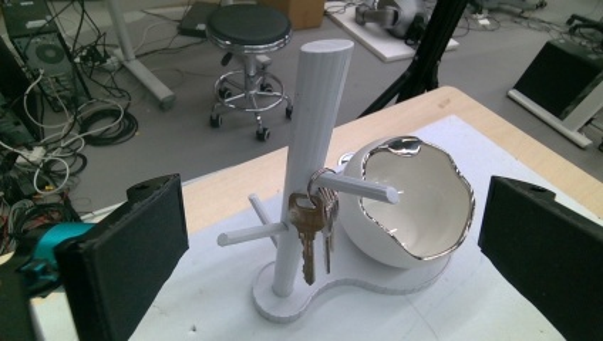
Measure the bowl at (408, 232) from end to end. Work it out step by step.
Actual size ≈ 12.6 cm
Endpoints: (365, 146), (440, 256)
Apparent size = √((440 − 365)² + (256 − 146)²) = 133 px
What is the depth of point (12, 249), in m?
0.898
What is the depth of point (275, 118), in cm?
150.8
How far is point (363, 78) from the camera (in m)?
1.856
